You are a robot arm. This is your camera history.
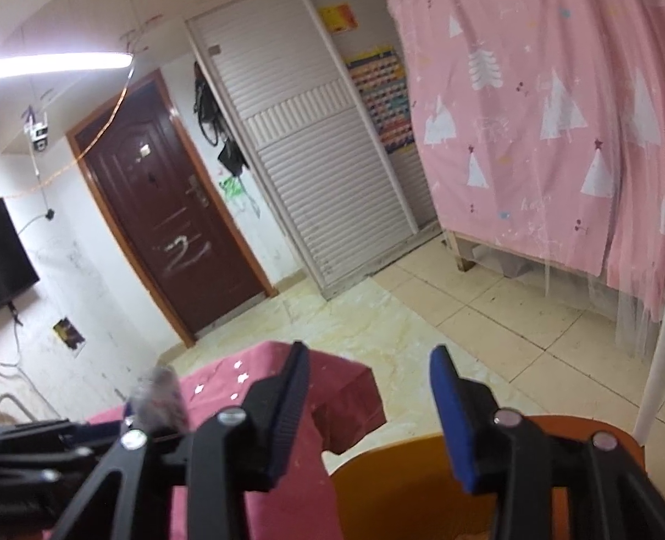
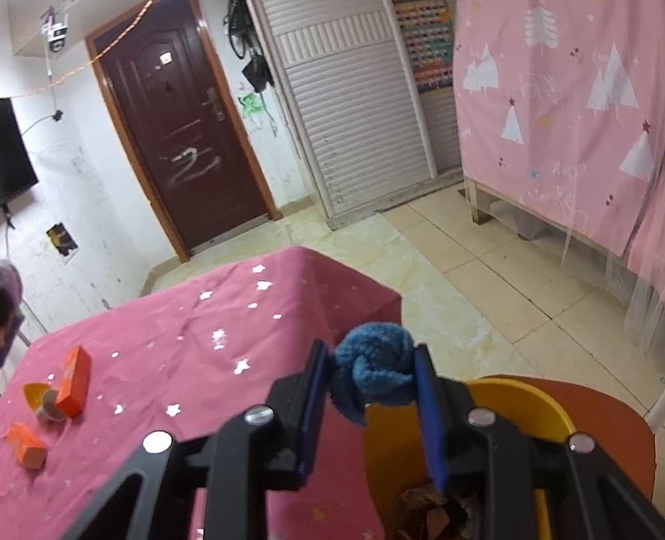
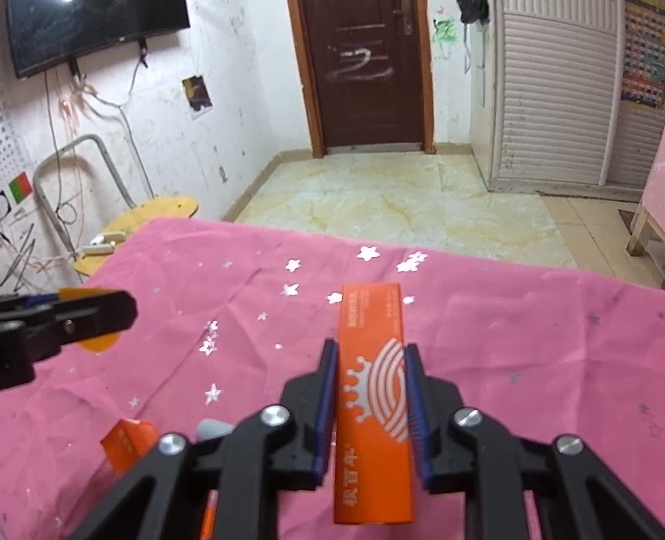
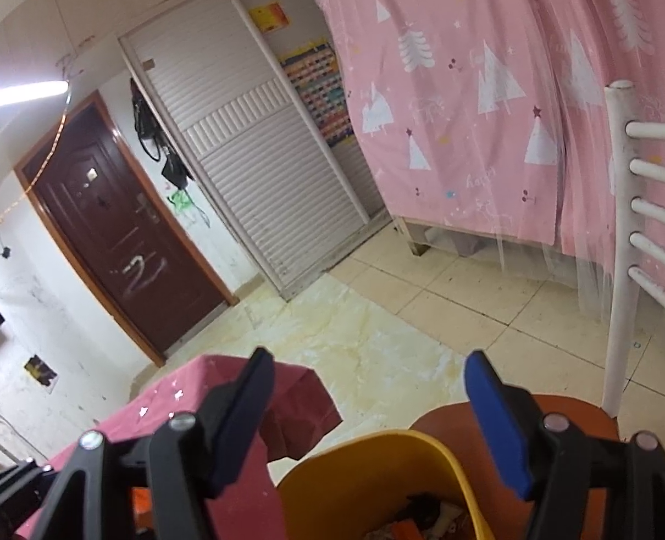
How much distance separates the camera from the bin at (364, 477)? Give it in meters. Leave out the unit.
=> 0.33
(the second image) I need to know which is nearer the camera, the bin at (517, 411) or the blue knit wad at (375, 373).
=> blue knit wad
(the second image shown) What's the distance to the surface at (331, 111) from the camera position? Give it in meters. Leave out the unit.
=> 1.76
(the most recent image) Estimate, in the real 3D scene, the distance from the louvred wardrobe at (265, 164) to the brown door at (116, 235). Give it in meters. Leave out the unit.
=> 1.33
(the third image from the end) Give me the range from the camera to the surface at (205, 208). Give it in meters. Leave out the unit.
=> 2.49
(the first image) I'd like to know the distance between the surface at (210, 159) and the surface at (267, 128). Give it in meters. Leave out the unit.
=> 0.73
